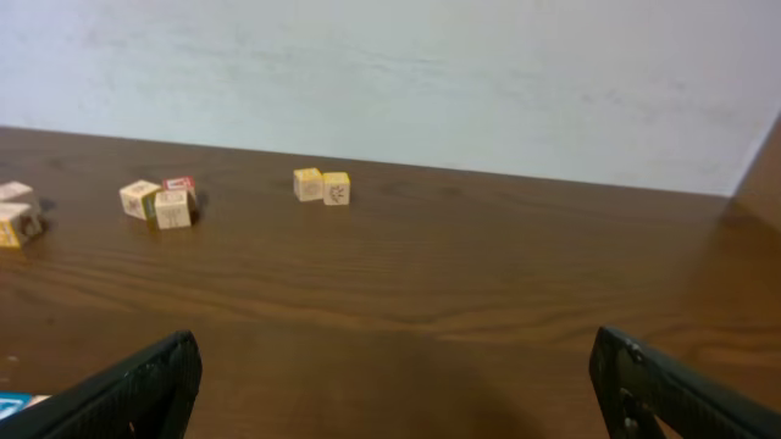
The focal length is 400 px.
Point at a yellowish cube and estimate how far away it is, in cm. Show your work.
Location: (334, 178)
Edge pixels: (336, 172), (336, 204)
Span in pixels = 204 - 172 = 32 px
Physical span ≈ 3.8 cm
Distance = focal length × physical span / span in pixels = 400 × 3.8 / 32 = 47.5 cm
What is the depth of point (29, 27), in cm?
52.9
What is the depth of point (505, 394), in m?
0.277
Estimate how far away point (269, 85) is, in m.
0.553
